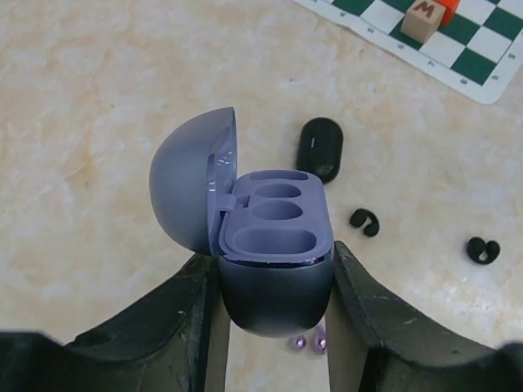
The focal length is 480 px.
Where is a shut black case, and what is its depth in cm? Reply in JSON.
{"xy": [319, 149], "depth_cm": 42.3}
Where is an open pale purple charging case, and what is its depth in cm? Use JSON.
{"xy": [268, 224], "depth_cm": 11.3}
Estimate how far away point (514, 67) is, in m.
0.49
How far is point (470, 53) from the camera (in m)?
0.50
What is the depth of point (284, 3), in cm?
52.9
